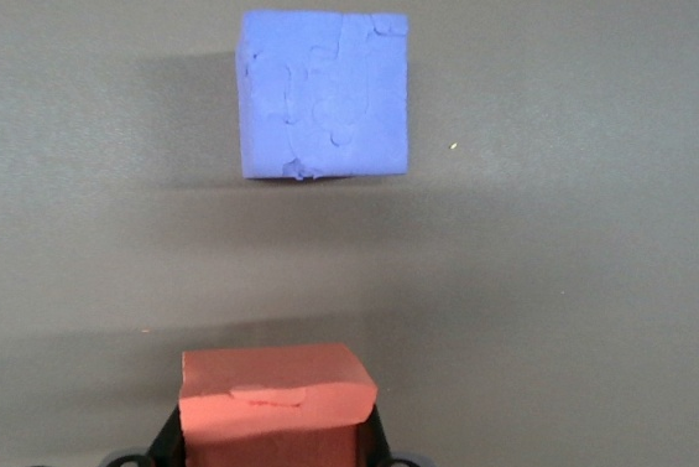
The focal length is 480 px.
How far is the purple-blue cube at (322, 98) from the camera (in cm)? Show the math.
Actual size ≈ 5.9 cm
Edges: (322, 11), (322, 176)
Size in pixels = 176 - 11 = 165 px
Distance = focal length × actual size / size in pixels = 480 × 5.9 / 165 = 17.2 cm
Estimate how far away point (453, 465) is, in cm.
28.3
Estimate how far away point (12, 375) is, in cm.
22.9
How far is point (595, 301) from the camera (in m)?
0.28
